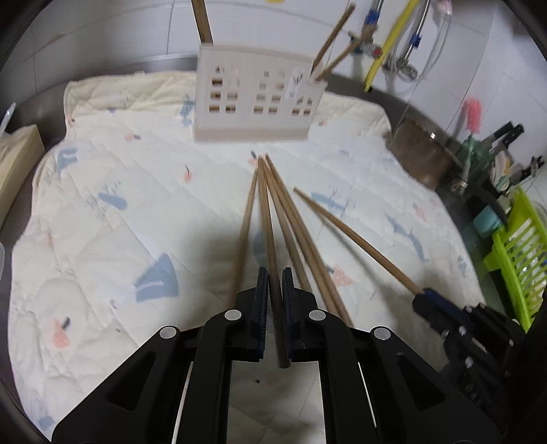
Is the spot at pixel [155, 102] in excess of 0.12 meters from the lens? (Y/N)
Y
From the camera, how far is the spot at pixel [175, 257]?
0.165 meters
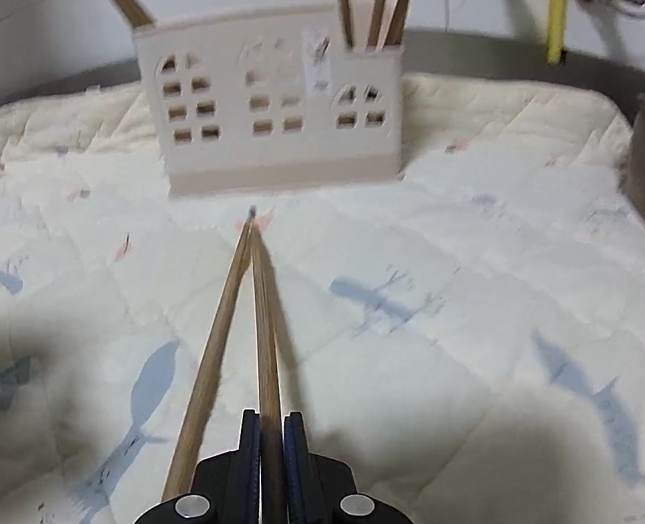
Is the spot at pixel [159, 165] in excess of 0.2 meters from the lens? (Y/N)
Y
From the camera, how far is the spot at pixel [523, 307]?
0.210 meters
